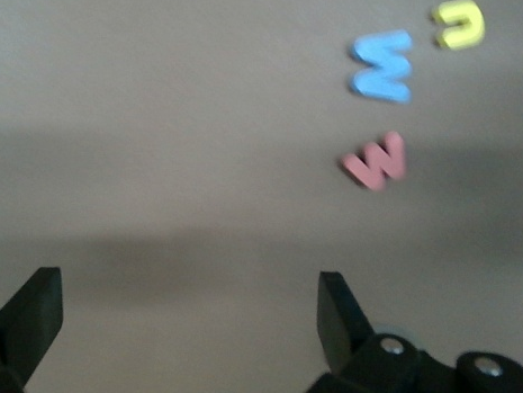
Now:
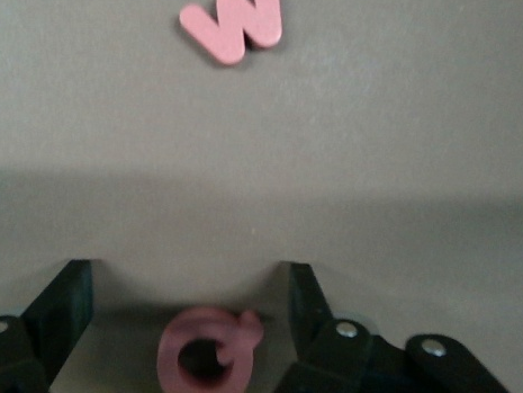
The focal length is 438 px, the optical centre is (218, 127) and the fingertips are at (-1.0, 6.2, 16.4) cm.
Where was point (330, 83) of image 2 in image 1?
[435, 204]
